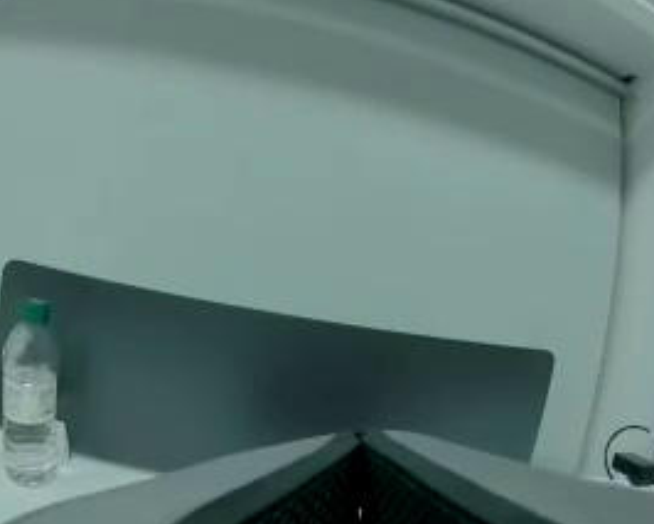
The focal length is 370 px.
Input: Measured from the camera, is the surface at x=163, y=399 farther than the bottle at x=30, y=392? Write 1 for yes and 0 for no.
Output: 1
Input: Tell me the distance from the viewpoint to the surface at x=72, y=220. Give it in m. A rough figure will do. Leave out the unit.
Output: 0.70
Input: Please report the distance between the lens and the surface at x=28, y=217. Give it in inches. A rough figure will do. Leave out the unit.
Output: 27
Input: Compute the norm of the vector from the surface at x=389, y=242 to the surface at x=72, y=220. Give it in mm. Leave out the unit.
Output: 670
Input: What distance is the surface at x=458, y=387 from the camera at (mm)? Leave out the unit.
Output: 502
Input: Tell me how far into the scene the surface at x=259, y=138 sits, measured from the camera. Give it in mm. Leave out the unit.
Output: 749
